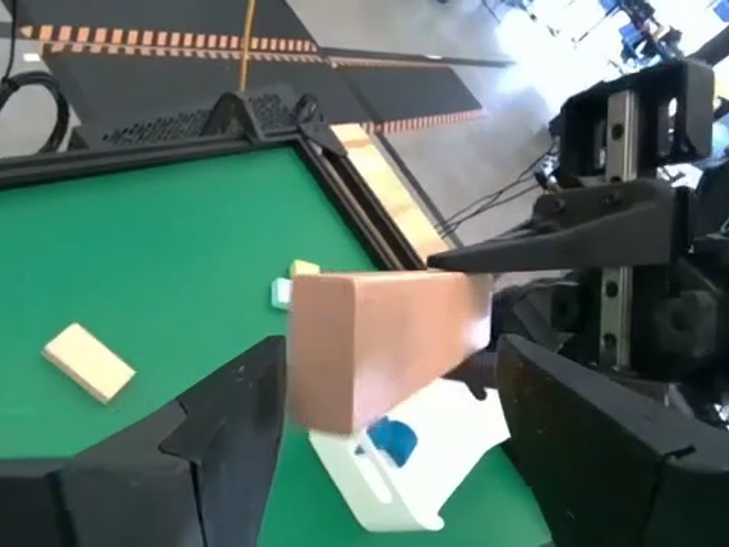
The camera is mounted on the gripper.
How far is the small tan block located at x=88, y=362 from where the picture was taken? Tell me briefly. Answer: Around 0.4 m.
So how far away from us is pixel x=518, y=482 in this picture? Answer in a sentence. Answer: The camera is 0.6 m from pixel x=518, y=482.
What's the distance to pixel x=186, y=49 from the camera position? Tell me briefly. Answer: 1.9 m or so.
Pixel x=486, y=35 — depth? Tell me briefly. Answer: Estimated at 4.4 m.
